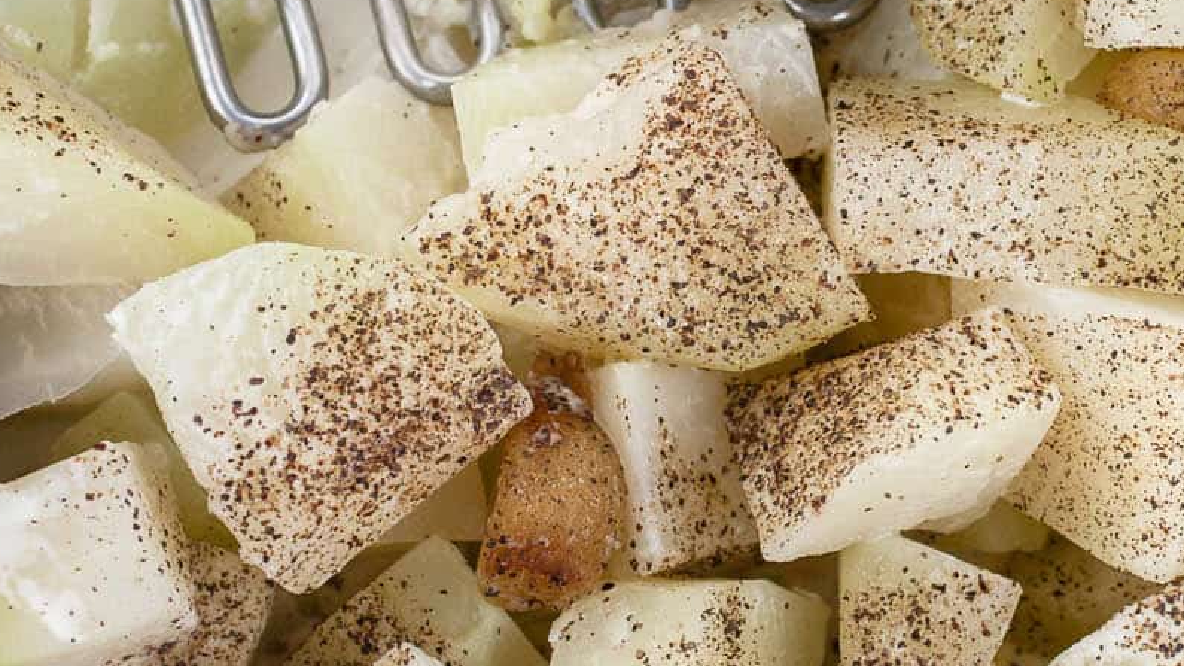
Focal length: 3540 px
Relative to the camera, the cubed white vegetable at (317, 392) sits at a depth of 0.358 m.
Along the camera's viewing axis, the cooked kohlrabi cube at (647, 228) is 0.364 m out.
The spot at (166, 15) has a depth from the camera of 0.393 m.
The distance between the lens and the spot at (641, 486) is 0.373 m.
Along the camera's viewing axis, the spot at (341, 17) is 0.403 m out.
